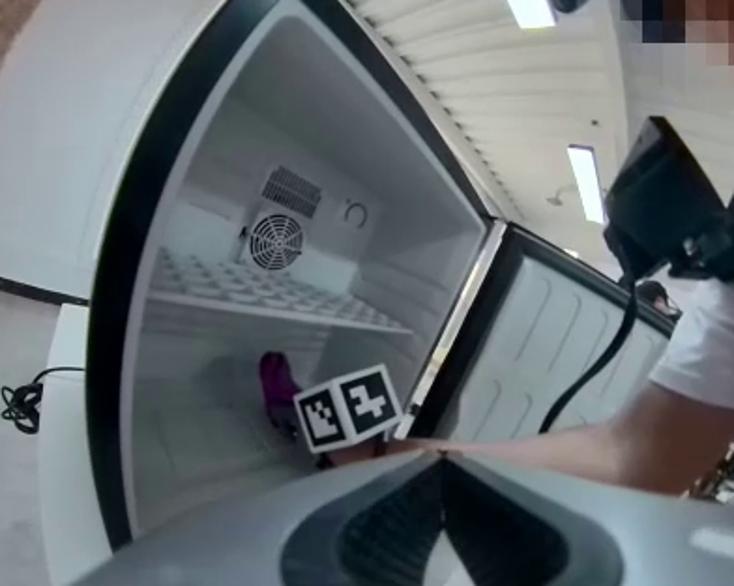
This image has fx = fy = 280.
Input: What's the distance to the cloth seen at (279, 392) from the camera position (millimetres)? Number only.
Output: 364
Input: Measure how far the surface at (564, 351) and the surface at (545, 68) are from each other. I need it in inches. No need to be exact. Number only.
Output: 83
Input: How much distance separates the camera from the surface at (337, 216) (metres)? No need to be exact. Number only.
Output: 0.43
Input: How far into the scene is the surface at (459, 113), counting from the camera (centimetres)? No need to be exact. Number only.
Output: 246
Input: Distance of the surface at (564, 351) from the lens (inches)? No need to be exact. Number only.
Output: 13
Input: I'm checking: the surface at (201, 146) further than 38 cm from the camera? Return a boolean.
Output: False
